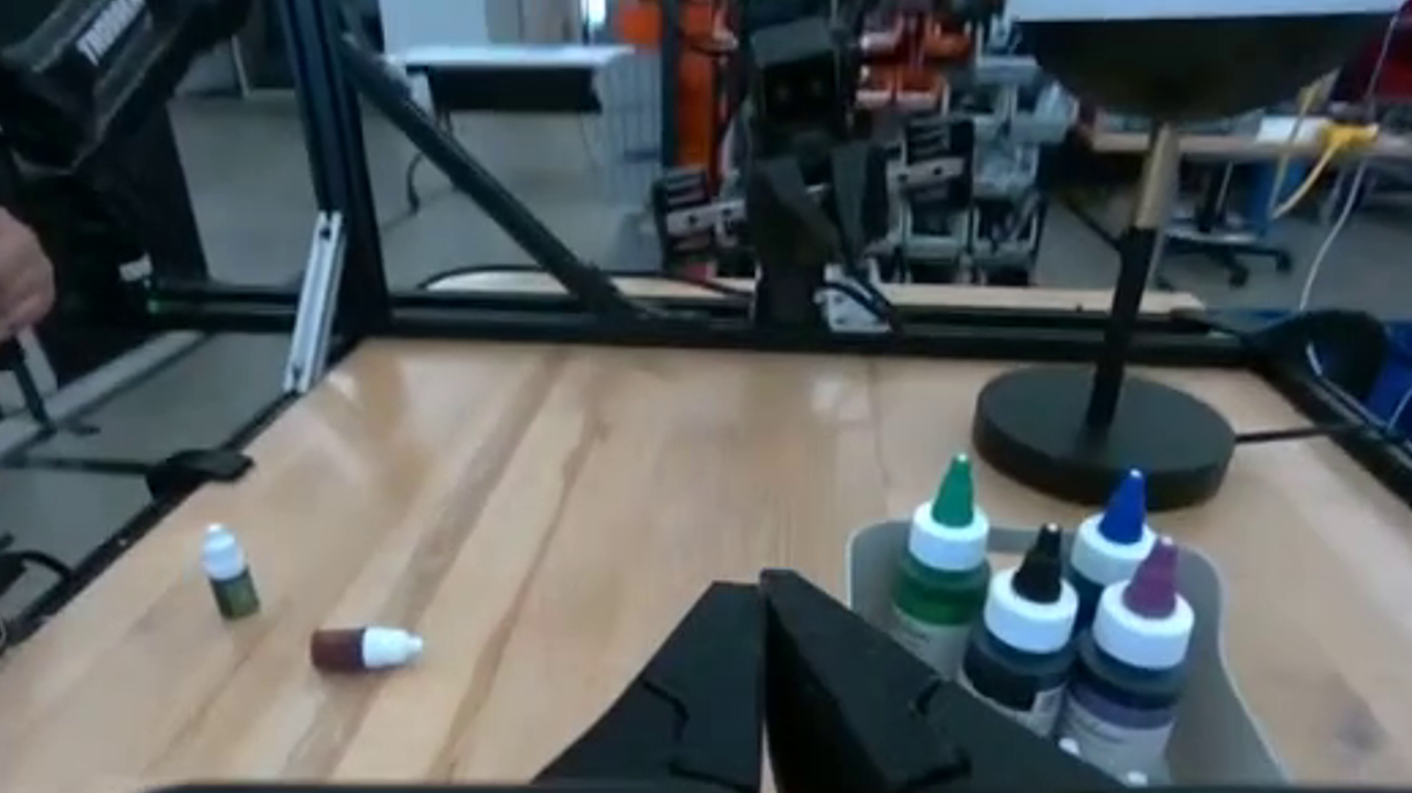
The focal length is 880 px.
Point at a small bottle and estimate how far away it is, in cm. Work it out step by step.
Location: (1023, 641)
Opposite edges: (986, 614), (1073, 637)
Size in pixels = sqrt((1073 - 986)**2 + (637 - 614)**2) = 90 px
Real size ~ 2.8 cm
Depth = focal length * real size / size in pixels = 880 * 2.8 / 90 = 27.4 cm
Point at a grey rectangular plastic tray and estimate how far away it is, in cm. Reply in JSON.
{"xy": [1217, 756], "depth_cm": 30.7}
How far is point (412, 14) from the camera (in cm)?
442.6
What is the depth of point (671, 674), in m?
0.076
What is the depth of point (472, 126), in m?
3.931
